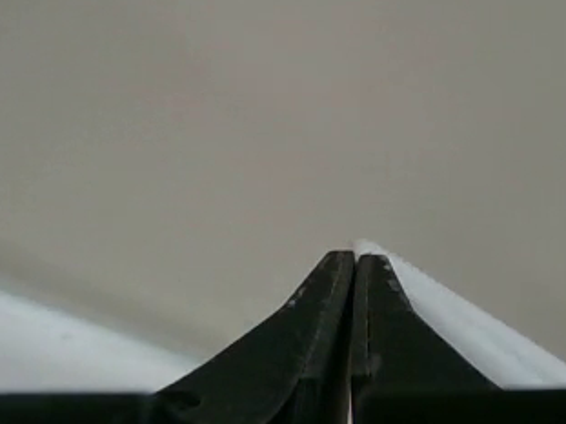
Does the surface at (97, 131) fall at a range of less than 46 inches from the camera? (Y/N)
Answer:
Y
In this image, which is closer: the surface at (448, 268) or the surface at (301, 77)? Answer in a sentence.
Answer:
The surface at (301, 77) is closest.
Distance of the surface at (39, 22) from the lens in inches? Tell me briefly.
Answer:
18.6 inches, roughly.
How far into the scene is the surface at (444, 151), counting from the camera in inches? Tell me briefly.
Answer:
About 23.2 inches from the camera.
